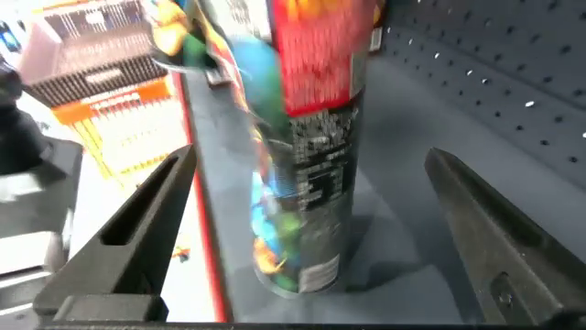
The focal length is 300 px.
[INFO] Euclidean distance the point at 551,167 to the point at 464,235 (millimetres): 252
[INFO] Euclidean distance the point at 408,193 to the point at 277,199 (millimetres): 175
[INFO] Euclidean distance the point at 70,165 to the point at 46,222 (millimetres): 120
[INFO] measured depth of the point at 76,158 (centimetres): 49.7
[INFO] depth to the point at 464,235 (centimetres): 9.5
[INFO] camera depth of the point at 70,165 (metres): 0.479
